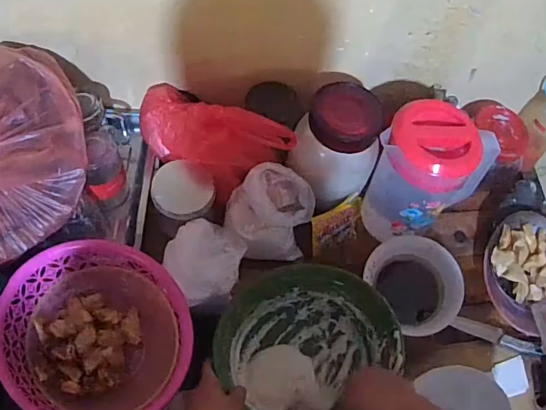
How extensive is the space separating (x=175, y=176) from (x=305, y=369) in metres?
0.331

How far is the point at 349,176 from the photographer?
2.385ft

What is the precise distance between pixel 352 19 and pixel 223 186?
0.305 metres

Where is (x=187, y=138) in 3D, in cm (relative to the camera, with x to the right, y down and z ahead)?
(-11.7, -9.0, 66.5)

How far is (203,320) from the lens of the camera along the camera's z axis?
0.615 meters

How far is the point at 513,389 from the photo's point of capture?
0.670m

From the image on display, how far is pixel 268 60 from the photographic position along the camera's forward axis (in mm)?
738

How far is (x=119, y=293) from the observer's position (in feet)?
2.162

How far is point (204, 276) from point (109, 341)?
0.172m

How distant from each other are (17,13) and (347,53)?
1.686ft

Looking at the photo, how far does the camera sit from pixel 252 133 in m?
0.663

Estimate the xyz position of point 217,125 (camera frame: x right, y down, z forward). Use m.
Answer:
(-0.073, -0.104, 0.638)

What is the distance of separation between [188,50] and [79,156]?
23.8 centimetres

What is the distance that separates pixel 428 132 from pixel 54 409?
0.595 metres

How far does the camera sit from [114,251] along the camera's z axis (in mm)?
655

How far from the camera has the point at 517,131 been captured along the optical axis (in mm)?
772

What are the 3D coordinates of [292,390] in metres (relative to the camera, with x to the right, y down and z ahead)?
(0.029, 0.258, 0.651)

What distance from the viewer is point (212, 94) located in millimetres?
787
